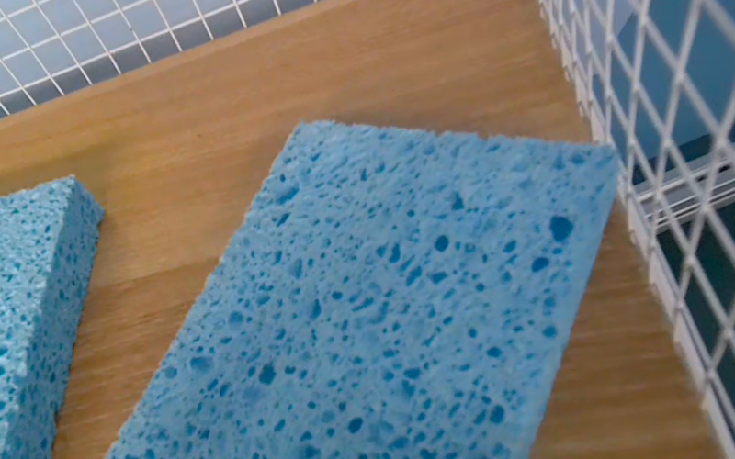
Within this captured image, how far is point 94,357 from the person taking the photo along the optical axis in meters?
0.151

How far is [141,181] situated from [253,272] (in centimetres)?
7.4

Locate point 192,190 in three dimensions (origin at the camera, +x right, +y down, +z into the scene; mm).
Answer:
(-54, -11, 184)

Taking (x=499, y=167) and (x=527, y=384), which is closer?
(x=527, y=384)

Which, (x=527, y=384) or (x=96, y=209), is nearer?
(x=527, y=384)

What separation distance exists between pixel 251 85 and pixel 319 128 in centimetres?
6.2

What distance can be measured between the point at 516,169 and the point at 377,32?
0.093 meters

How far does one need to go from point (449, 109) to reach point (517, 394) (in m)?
0.094

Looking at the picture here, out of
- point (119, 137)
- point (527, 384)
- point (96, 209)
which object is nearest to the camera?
point (527, 384)

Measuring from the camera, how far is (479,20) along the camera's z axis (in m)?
0.206

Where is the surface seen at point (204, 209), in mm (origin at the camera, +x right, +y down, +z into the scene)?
(-48, -6, 178)

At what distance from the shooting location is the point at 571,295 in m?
0.121

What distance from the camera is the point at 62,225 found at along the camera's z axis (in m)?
0.161

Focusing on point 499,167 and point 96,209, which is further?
point 96,209

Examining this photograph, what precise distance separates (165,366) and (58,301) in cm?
4.5

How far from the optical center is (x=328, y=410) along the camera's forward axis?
0.115 meters

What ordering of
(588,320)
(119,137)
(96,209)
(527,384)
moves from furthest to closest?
(119,137) > (96,209) > (588,320) > (527,384)

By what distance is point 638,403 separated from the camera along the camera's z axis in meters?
0.122

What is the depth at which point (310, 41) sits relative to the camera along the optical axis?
0.219 meters

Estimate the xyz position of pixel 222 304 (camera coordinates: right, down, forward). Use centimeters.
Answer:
(-3.3, 1.5, 13.4)

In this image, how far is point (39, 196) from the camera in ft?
0.560

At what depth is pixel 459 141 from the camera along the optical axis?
0.148m

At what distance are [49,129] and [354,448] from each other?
0.177 metres
